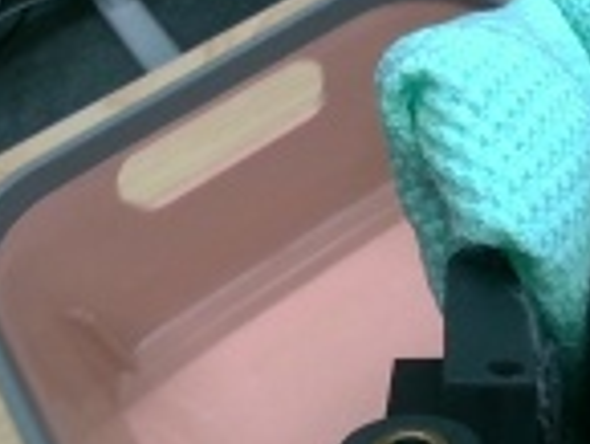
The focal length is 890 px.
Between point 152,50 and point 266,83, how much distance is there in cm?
141.6

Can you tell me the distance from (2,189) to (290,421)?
4.67 inches

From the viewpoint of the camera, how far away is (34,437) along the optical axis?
235 mm

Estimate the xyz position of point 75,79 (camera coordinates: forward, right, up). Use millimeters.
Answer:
(1763, -382, 251)

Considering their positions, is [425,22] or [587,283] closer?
[587,283]

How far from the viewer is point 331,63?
0.336 m

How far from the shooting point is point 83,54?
1806 mm

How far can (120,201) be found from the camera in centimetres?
32.6

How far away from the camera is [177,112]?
31.8 centimetres

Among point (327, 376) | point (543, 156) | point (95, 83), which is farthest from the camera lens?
point (95, 83)

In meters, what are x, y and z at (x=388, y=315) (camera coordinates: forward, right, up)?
(0.333, 0.036, -0.035)

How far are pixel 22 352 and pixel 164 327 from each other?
0.088m

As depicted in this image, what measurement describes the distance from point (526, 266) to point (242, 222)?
0.265 meters

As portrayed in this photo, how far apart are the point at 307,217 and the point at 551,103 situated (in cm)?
26.7

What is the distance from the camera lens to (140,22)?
177.2 centimetres

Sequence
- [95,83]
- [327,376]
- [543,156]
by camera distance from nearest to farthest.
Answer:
[543,156] → [327,376] → [95,83]

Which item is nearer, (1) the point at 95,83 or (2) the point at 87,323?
(2) the point at 87,323

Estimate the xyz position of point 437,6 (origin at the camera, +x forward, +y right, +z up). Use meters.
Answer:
(0.327, 0.052, 0.078)

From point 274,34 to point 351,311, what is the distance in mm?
103

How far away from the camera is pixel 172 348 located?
0.354 metres

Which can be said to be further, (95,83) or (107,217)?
(95,83)

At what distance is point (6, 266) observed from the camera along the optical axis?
30.4 centimetres

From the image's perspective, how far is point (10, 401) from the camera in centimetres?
24.6
